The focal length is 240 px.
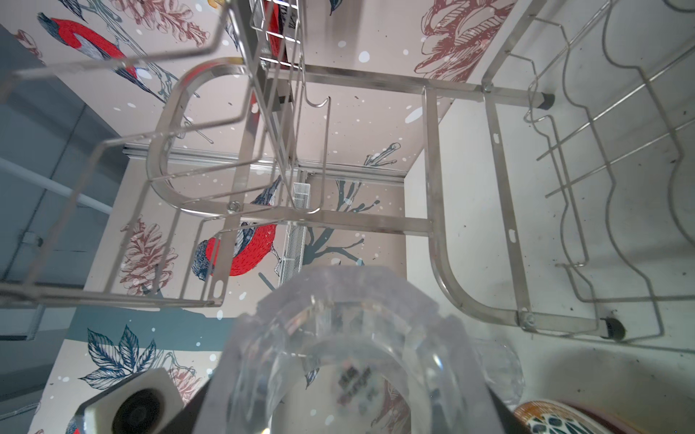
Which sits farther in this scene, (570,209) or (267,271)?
(267,271)

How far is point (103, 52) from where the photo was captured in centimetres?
54.7

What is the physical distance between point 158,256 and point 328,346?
888mm

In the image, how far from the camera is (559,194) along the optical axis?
261 millimetres

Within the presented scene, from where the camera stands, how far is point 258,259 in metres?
0.770

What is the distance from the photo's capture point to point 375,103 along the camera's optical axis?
0.609 m

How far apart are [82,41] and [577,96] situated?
888mm

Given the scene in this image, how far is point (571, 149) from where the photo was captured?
0.823 feet

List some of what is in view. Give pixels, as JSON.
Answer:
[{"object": "clear glass", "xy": [338, 338]}]

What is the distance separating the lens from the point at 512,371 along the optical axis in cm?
30.1

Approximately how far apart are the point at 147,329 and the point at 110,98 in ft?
1.972

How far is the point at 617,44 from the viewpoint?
0.709 feet

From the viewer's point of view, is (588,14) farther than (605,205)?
Yes

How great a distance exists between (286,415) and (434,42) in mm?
559

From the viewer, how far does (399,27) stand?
443mm

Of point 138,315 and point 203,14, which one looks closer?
point 203,14

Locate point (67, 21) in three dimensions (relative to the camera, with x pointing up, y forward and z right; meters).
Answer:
(0.364, 0.491, -0.562)

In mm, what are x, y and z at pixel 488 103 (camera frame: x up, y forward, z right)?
(115, 271, 158)
